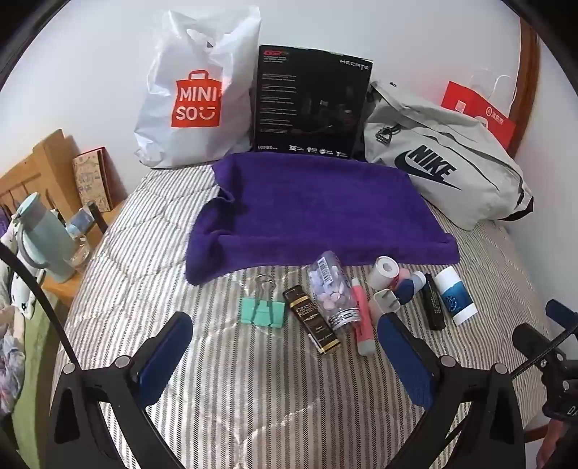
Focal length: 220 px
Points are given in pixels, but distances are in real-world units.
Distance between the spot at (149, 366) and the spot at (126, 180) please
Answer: about 0.723 meters
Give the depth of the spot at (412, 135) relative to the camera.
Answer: about 0.344 meters
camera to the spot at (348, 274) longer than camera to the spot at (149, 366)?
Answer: yes
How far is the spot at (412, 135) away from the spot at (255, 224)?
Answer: about 0.353 meters
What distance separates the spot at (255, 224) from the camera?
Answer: about 0.293 meters
